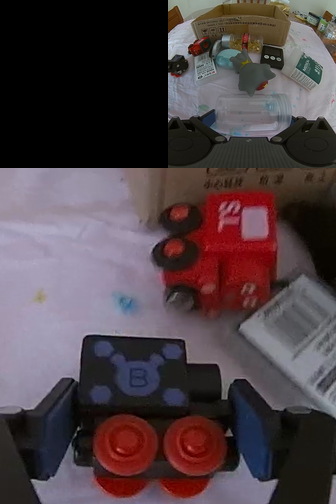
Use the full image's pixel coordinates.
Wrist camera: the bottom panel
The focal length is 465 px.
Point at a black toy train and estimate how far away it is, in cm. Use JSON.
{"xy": [142, 391], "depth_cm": 13.4}
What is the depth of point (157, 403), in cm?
13.1
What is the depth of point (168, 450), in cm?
12.2
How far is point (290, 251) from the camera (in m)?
0.221
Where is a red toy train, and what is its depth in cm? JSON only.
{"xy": [223, 254], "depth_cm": 17.8}
